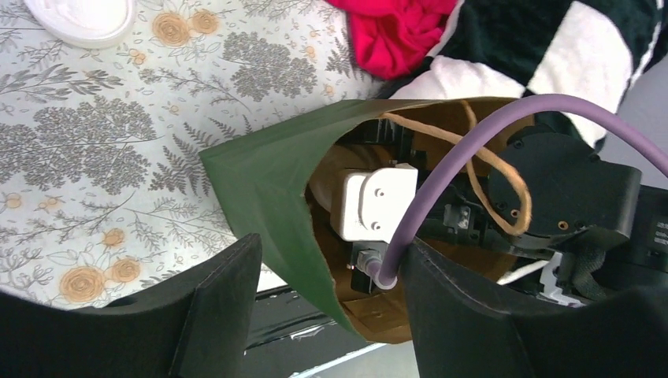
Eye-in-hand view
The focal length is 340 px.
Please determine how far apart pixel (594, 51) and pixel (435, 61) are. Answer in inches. Approximately 8 inches.
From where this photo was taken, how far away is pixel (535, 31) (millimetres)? Approximately 453 millimetres.
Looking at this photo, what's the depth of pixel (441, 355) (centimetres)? Approximately 9 centimetres.
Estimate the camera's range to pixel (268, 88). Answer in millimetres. Approximately 454 millimetres.
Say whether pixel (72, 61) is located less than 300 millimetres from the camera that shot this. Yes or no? No.
